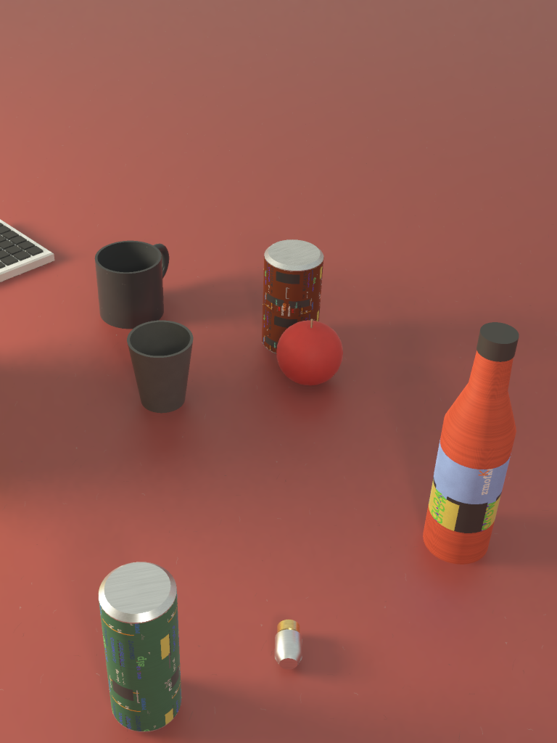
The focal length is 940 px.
which one closer to camera, the can seen at column 290, row 287 or the plug seen at column 288, row 644? Tell me briefly. The nearer one is the plug.
How much distance separates the camera from the mug seen at column 130, row 289? Tell me briefly. Approximately 43.1 inches.
Okay, how far behind pixel column 447, row 507 does pixel column 47, row 276 sit? Tell me briefly. Around 15.9 inches, I think.
Camera-wise, the cup seen at column 161, row 371 or pixel column 205, row 328, which is closer? Tell me briefly. The cup seen at column 161, row 371 is nearer.
Report the depth value at pixel column 113, row 731. Tell me briefly. Roughly 27.6 inches from the viewpoint.
